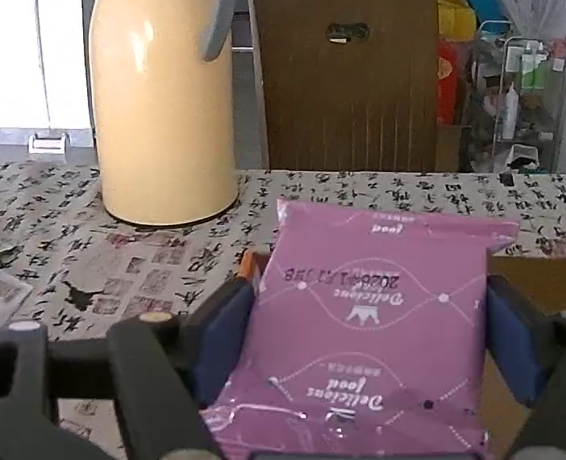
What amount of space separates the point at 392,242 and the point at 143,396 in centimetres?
8.3

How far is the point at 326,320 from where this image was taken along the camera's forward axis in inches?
5.35

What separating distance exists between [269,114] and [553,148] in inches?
53.97

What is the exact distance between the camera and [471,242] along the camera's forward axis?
0.469 feet

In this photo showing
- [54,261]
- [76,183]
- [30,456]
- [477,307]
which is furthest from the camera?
[76,183]

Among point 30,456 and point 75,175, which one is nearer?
point 30,456

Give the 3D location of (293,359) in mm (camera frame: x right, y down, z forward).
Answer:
(2, 29, 131)

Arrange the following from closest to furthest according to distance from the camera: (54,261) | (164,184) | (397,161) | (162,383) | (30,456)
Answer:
1. (30,456)
2. (162,383)
3. (54,261)
4. (164,184)
5. (397,161)

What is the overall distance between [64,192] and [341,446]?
0.58 metres

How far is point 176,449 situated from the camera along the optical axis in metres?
0.07

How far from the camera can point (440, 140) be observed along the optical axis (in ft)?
6.12

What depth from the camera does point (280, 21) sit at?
109.9cm

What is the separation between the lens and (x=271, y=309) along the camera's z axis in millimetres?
139

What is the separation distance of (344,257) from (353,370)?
30 mm

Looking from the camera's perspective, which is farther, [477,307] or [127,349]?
[477,307]

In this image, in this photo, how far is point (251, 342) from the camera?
0.443ft

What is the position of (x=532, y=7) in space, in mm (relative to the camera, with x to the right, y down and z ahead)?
(1030, -913, 2231)

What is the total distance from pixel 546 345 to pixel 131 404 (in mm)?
69

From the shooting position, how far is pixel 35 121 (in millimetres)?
2788

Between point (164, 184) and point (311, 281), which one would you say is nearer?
point (311, 281)

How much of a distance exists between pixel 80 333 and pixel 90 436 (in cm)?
10.5

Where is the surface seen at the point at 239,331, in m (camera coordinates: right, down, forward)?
(-0.010, 0.023, 0.133)

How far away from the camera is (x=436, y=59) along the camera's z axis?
3.845ft
